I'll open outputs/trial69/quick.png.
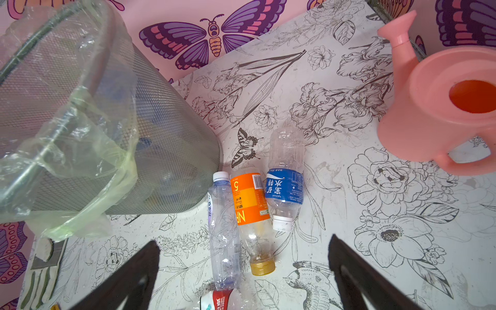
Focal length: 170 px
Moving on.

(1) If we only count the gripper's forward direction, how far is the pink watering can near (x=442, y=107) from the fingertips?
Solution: The gripper's remaining advance to be level with the pink watering can near (x=442, y=107) is 129 millimeters.
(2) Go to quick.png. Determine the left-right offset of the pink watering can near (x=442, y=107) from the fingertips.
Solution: The TCP must translate sideways to align with the pink watering can near (x=442, y=107), by 215 millimeters to the right.
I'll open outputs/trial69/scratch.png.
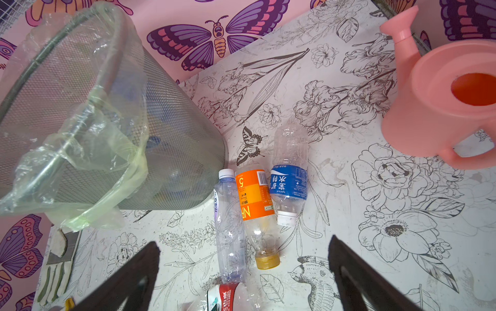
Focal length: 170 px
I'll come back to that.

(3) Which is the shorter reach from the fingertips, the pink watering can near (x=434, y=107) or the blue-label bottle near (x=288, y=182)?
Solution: Out of the pink watering can near (x=434, y=107) and the blue-label bottle near (x=288, y=182), the TCP is closer to the blue-label bottle.
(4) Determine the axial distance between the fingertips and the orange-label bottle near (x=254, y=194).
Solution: The axial distance from the jaws to the orange-label bottle near (x=254, y=194) is 179 millimeters.
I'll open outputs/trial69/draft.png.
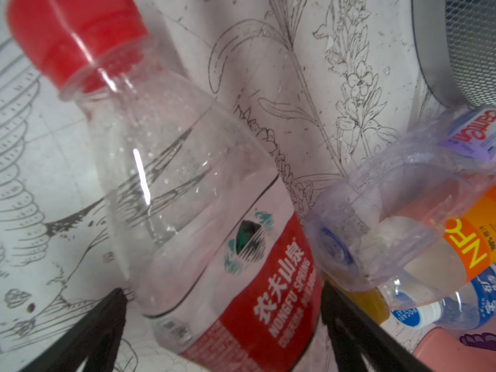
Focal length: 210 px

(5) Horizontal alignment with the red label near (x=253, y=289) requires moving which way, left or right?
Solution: Horizontally, the red label near (x=253, y=289) is offset from the gripper to the right.
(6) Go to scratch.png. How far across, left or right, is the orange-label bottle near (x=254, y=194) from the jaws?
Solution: The lateral offset of the orange-label bottle near (x=254, y=194) from the gripper fingertips is 17 millimeters to the right.
